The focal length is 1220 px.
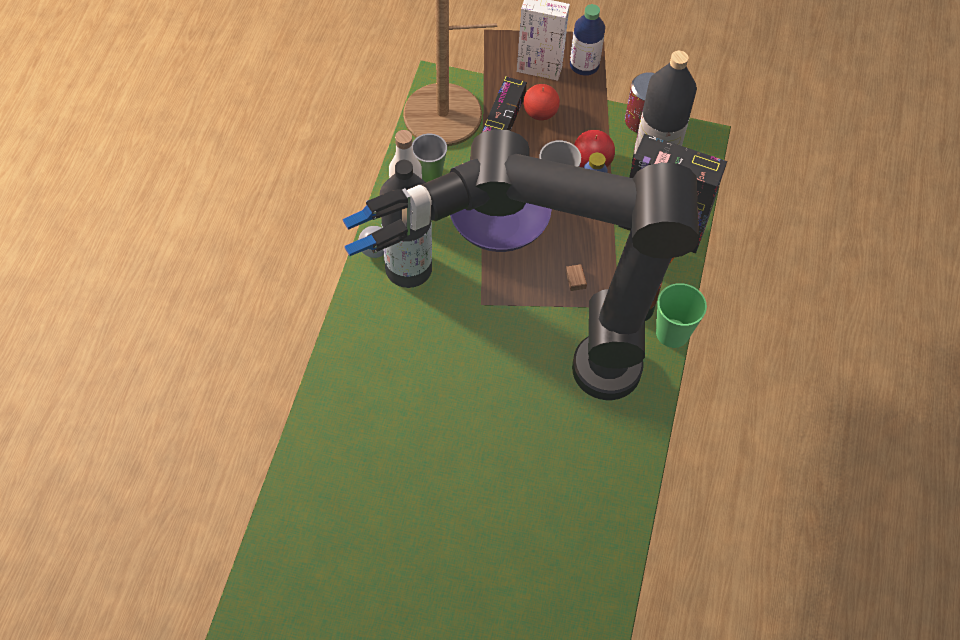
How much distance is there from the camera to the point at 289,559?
199.7cm

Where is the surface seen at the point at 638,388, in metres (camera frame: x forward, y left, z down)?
(2.170, -0.282, 0.122)

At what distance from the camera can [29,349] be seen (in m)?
3.15

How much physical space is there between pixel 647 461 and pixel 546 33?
88.3 cm

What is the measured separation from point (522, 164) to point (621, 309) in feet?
0.92

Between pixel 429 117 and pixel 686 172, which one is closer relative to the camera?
pixel 686 172

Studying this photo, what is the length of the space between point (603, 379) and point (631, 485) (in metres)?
0.19

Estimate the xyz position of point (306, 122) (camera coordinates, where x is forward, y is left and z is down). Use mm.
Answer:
(3541, 504, -574)

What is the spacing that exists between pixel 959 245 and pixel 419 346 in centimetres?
187.8

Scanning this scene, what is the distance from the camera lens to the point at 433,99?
8.108 feet

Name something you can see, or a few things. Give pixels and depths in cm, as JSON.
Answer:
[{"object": "box", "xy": [542, 38], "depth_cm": 242.7}]

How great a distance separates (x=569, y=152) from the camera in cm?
234.1

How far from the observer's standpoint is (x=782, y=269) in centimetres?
332.7

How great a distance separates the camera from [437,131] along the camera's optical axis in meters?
2.43

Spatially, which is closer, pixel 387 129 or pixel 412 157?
pixel 412 157

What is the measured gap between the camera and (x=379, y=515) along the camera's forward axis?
2.04 meters

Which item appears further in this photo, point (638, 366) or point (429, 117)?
point (429, 117)

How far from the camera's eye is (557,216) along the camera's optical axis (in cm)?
235.1
